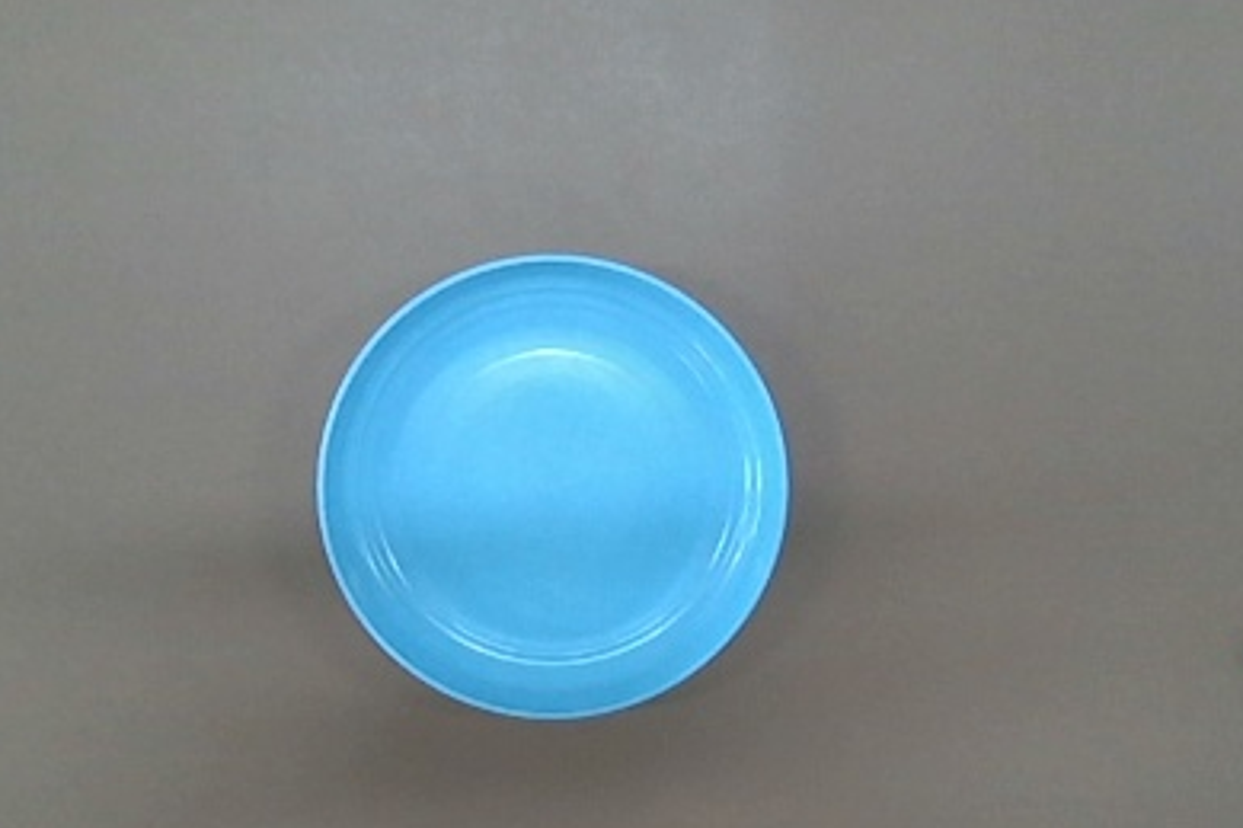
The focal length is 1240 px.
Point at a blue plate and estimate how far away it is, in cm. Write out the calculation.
Location: (548, 455)
Edges: (317, 487), (787, 487)
Size in the image = 787 − 317 = 470 px
True size ≈ 19.7 cm
Depth = focal length × true size ÷ size in the image = 1240 × 19.7 ÷ 470 = 52.0 cm
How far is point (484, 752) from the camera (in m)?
0.568
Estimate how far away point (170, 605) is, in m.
0.551
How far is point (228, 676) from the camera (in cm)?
55.8
